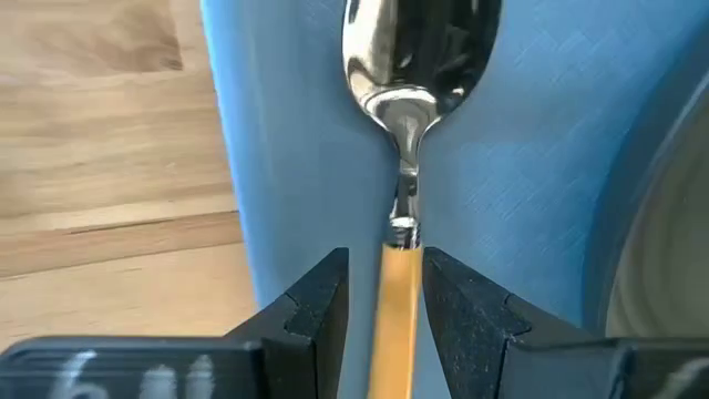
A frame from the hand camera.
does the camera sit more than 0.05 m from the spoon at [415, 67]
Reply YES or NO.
YES
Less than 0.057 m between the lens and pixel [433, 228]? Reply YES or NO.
NO
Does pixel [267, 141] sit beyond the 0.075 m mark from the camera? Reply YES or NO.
YES
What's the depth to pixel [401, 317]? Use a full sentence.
The depth of pixel [401, 317] is 0.132 m.
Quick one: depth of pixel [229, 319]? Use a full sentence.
The picture puts pixel [229, 319] at a depth of 0.137 m.
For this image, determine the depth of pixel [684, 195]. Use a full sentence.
Pixel [684, 195] sits 0.133 m from the camera.
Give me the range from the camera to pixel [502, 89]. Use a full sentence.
Pixel [502, 89] sits 0.117 m from the camera.
